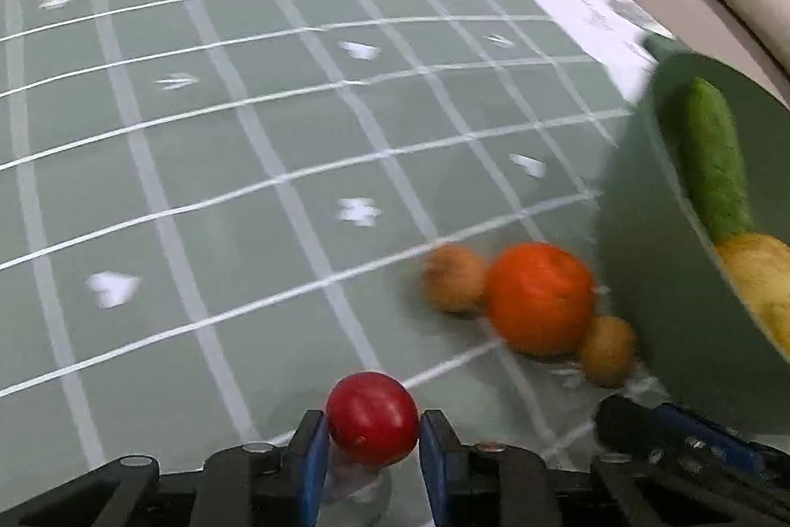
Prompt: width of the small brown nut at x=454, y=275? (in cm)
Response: 2.3 cm

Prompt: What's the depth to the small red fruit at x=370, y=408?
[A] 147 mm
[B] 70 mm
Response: A

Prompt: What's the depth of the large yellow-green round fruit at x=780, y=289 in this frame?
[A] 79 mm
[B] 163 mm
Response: B

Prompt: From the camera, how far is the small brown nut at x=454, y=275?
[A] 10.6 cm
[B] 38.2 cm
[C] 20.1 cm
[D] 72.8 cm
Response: C

